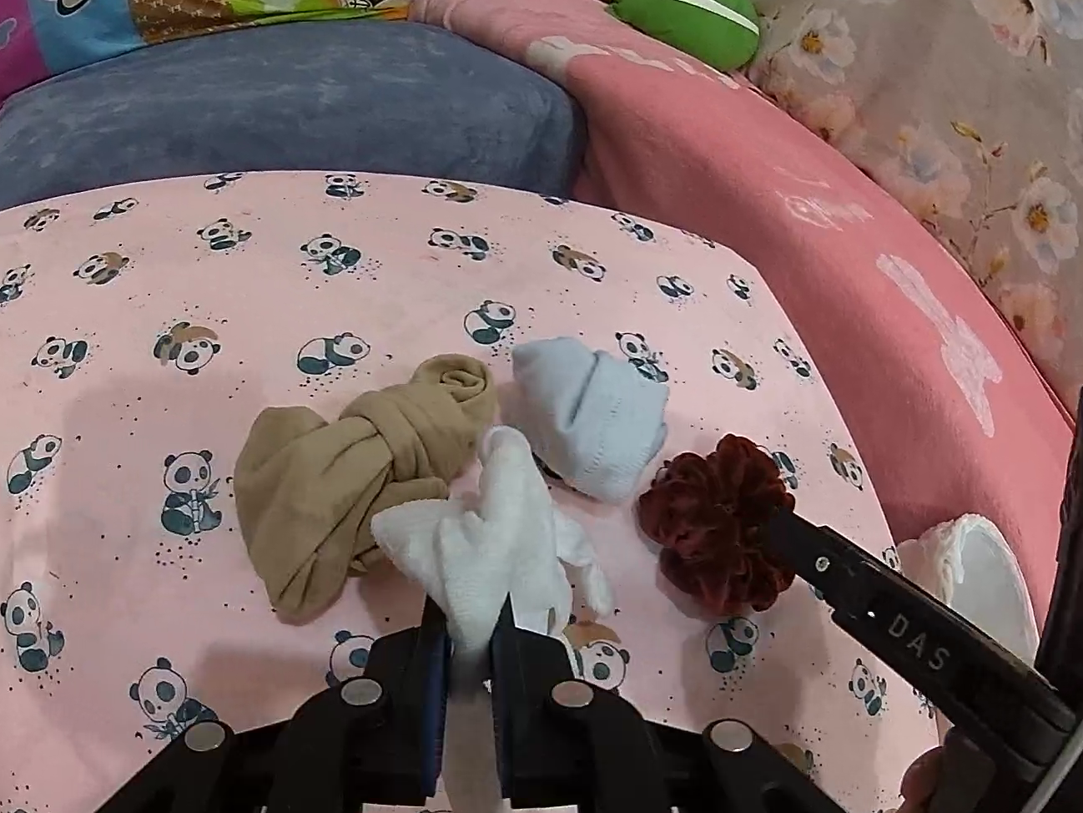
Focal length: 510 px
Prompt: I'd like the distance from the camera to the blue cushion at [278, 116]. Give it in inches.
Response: The range from the camera to the blue cushion at [278, 116] is 14.2 inches.

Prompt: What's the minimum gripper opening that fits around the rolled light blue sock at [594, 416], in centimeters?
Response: The width across the rolled light blue sock at [594, 416] works out to 6.1 centimeters.

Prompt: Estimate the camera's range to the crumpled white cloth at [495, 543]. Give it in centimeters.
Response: Measured from the camera, the crumpled white cloth at [495, 543] is 10.1 centimeters away.

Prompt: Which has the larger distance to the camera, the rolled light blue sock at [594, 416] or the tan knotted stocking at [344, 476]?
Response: Of the rolled light blue sock at [594, 416] and the tan knotted stocking at [344, 476], the more distant from the viewpoint is the rolled light blue sock.

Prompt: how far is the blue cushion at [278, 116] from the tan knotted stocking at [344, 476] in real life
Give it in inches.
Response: Measured point to point, the tan knotted stocking at [344, 476] and the blue cushion at [278, 116] are 15.9 inches apart.

